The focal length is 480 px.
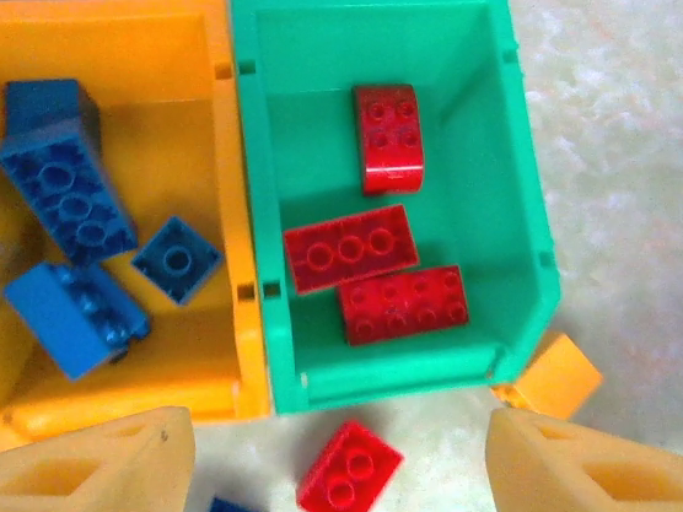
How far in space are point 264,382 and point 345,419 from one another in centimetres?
7.4

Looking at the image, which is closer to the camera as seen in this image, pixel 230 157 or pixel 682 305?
pixel 230 157

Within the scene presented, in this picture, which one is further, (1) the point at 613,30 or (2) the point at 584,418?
(1) the point at 613,30

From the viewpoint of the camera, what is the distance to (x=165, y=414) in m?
0.09

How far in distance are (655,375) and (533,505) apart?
0.26 meters

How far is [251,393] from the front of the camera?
20.7 centimetres

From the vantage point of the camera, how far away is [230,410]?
0.22 metres

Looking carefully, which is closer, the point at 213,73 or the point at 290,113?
the point at 213,73

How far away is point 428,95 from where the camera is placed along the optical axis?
0.911 ft

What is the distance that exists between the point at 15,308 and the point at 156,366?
66 mm

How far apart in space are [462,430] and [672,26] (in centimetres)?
28.9

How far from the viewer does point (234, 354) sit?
24.1 centimetres

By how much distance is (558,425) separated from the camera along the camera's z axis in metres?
0.08

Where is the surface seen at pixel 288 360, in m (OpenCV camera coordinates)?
(-0.021, 0.042, 0.193)

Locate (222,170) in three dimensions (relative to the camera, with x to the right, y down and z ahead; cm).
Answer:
(-4.6, -3.3, 18.6)

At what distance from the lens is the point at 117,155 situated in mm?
255

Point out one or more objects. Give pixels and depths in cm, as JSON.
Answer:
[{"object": "green bin", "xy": [370, 3], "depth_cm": 20.1}]

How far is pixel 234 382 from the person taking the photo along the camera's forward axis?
0.685ft
